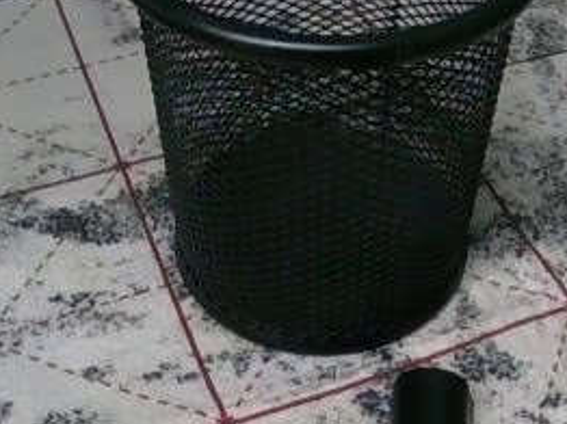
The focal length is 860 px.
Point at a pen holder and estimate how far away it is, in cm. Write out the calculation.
Pixel: (325, 126)
Edge pixels: (159, 122), (511, 38)
Size in the image = √((511 - 159)² + (122 - 38)²) = 362 px
Actual size ≈ 7.5 cm
Distance = focal length · actual size / size in the image = 860 · 7.5 / 362 = 17.8 cm
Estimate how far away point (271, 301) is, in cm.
20.8
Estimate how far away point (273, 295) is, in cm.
20.5
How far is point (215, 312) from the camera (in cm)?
22.3
